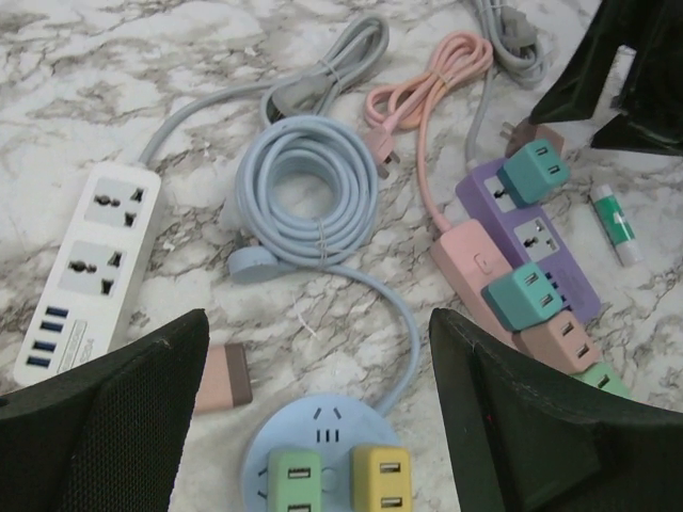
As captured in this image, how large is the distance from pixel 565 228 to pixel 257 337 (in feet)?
1.019

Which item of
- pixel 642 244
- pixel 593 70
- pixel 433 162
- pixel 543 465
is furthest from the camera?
pixel 642 244

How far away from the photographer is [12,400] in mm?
77

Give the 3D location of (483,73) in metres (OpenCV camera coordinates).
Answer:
(0.151, -0.194, 0.490)

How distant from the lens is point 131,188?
32.4 centimetres

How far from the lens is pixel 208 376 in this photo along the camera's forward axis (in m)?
0.298

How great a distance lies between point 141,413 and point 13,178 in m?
0.325

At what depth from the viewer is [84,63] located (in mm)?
384

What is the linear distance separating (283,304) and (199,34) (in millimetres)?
263

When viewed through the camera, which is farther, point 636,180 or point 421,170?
point 636,180

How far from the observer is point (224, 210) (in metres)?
0.369

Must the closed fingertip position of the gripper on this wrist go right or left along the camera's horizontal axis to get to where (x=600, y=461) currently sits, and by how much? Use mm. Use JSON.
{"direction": "right", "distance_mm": 39}

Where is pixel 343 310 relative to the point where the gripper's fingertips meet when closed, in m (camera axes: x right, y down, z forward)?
(0.008, 0.023, 0.214)

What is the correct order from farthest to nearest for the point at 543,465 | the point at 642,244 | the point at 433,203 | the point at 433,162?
the point at 642,244, the point at 433,162, the point at 433,203, the point at 543,465

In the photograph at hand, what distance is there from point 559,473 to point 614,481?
1.0cm

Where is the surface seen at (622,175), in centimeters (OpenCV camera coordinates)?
(30.0, -8.6, 49.1)

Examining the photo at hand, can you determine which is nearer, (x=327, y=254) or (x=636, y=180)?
(x=327, y=254)

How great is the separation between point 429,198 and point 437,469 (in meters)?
0.219

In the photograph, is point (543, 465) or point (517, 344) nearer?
point (543, 465)

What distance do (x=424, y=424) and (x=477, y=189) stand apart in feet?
0.658

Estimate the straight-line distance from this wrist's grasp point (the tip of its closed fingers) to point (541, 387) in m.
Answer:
0.079

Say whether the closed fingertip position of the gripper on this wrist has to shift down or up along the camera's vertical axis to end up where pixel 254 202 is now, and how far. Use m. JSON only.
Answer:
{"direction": "up", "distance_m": 0.057}

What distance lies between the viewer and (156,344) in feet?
0.358

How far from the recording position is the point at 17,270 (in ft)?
1.037

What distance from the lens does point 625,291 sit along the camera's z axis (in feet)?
1.438

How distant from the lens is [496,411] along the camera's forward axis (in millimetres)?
89

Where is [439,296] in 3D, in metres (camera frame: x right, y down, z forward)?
(0.082, 0.034, 0.389)
